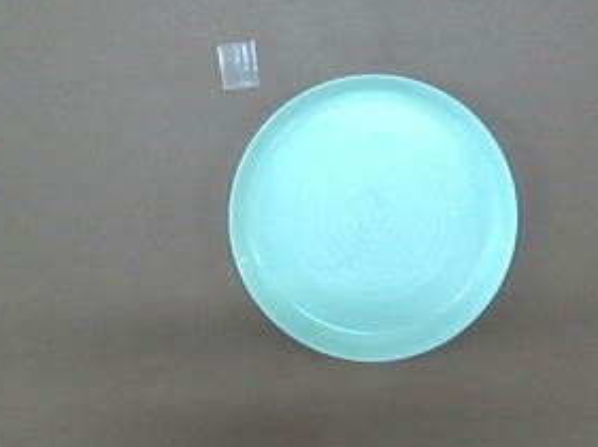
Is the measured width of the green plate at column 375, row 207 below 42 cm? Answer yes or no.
Yes.
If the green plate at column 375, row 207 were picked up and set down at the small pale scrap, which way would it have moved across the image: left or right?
Left.
